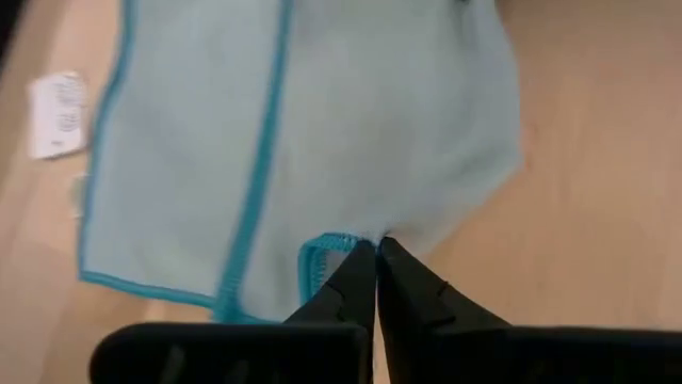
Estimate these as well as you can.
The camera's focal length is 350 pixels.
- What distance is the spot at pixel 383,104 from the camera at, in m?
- That's 0.177 m.
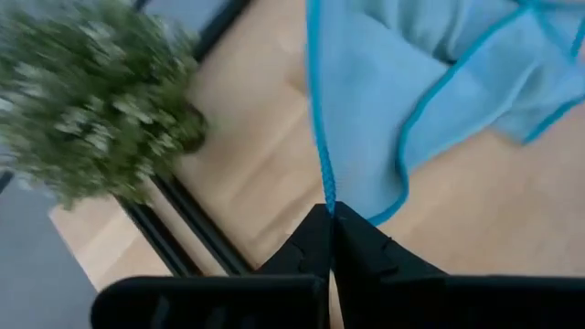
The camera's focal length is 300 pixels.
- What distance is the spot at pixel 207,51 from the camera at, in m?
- That's 0.395 m.
